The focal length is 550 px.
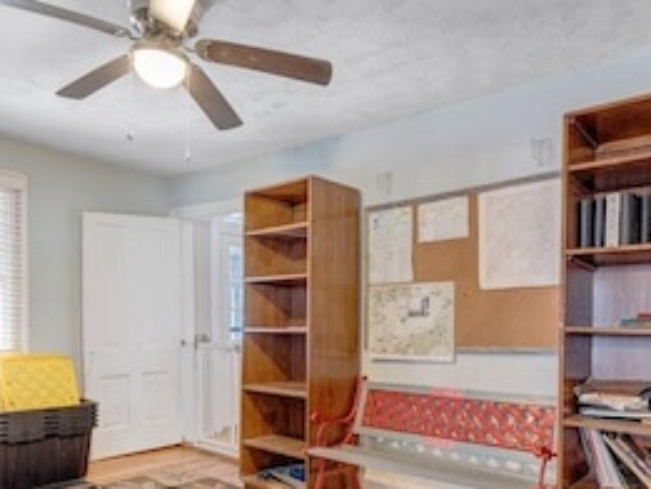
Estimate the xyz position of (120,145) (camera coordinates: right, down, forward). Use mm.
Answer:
(-1556, -681, 4168)

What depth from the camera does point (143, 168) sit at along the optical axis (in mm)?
4810

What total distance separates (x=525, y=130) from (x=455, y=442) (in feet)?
5.68

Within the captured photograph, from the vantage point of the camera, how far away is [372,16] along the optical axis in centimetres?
252

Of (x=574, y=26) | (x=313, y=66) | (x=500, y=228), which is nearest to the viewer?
(x=313, y=66)

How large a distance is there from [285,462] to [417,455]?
1102 millimetres

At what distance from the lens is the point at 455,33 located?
267cm

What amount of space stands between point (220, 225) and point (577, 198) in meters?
3.22

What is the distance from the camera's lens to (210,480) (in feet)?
11.7

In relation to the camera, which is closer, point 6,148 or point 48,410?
point 48,410

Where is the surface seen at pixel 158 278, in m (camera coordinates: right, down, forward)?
(-1.46, 0.34, 4.63)

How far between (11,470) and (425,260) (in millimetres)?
2889

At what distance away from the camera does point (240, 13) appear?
96.8 inches

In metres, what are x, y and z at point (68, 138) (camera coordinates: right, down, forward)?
(-1.87, -0.71, 3.98)

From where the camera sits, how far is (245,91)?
3.22m

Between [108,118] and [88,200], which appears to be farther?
[88,200]

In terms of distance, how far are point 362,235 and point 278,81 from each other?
3.68ft

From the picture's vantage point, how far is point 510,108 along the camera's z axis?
3.23 meters

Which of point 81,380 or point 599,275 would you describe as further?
point 81,380

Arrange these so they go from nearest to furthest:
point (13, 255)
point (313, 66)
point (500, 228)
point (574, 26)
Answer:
point (313, 66)
point (574, 26)
point (500, 228)
point (13, 255)

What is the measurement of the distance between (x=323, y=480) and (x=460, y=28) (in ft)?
7.97

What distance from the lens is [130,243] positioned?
14.8ft

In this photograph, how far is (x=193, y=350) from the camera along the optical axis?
15.5ft
